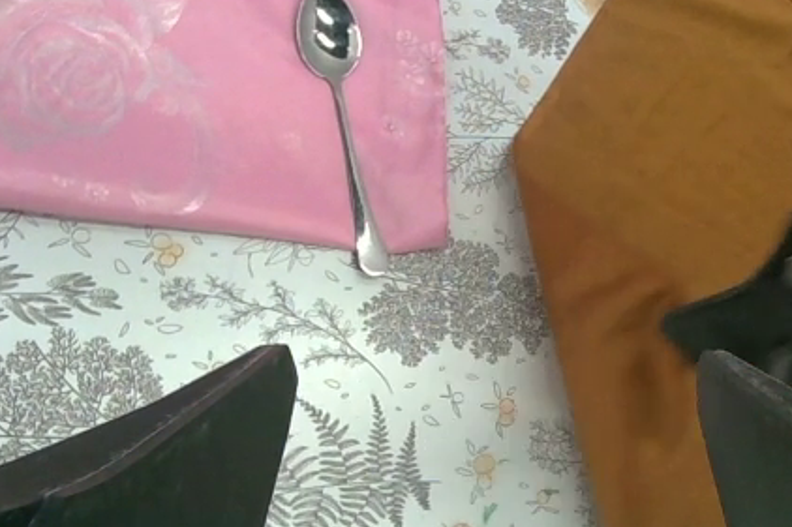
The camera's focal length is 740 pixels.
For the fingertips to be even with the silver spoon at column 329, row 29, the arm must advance 29 centimeters.
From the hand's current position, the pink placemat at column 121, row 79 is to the left.
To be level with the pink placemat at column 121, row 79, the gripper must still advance 24 centimeters.
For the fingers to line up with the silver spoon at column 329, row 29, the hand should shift 10 centimeters to the left.
